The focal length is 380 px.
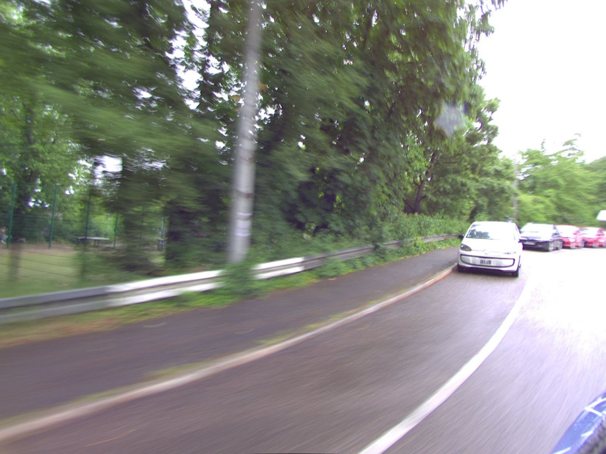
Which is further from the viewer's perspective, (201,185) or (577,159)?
(577,159)

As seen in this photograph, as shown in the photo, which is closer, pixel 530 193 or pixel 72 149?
pixel 72 149

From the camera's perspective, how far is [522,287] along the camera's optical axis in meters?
8.79

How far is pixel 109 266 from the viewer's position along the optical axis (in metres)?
6.57

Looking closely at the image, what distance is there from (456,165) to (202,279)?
21.5 metres

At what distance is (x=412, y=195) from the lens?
24.2 metres

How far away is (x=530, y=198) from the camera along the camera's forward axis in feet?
98.1

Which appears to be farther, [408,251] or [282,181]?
[408,251]

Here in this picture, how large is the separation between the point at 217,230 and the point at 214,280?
228 cm

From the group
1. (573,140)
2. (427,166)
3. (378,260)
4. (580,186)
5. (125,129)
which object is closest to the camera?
(125,129)

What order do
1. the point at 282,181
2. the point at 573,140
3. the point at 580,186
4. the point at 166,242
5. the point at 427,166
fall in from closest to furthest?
1. the point at 166,242
2. the point at 282,181
3. the point at 427,166
4. the point at 580,186
5. the point at 573,140

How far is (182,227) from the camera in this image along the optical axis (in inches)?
323

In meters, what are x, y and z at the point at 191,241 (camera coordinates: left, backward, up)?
(2.36, -7.91, -0.29)

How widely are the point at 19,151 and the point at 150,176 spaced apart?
17.6 ft

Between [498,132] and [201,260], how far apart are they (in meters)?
19.0

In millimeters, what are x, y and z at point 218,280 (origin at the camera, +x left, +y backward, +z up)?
(1448, -6418, -874)

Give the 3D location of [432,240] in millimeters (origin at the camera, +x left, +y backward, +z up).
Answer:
(-5506, -16161, -563)

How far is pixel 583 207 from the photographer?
35072 millimetres

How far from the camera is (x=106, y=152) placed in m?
5.51

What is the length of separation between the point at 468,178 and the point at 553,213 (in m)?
15.3

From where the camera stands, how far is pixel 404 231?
44.8 ft

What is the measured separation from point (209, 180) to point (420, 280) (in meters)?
5.36

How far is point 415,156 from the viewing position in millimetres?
19632
